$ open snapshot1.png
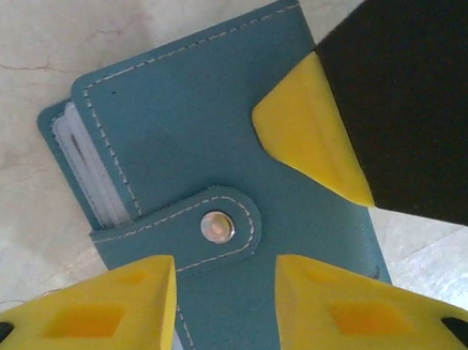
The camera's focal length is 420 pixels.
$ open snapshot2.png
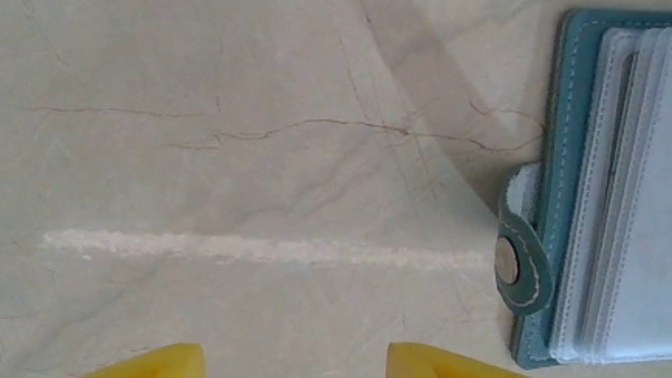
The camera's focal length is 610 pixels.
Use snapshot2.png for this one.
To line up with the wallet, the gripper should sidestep right.
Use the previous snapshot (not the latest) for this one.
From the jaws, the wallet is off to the left as seen in the photo.
